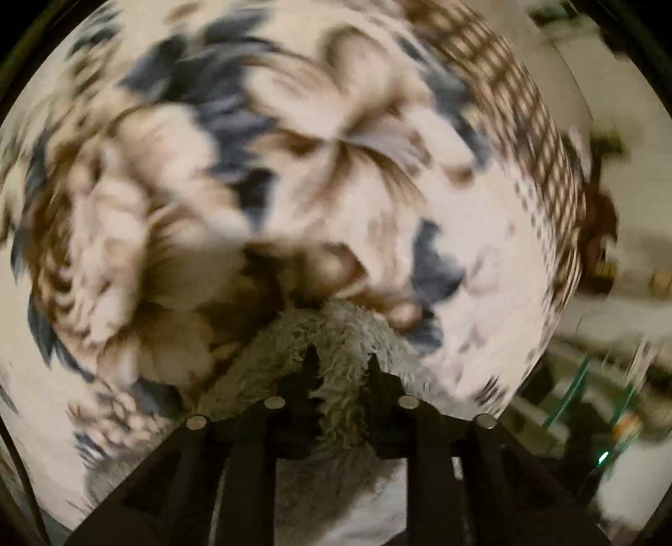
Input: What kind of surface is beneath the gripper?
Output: A floral-patterned fabric
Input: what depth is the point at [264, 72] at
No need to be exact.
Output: 92 millimetres
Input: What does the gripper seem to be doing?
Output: Handling a fuzzy cloth
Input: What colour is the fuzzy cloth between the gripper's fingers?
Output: The fuzzy cloth is grey.
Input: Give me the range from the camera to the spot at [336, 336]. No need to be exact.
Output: 114 millimetres
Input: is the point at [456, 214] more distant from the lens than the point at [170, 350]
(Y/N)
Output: Y
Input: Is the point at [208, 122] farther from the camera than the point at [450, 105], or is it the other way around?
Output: the point at [450, 105]
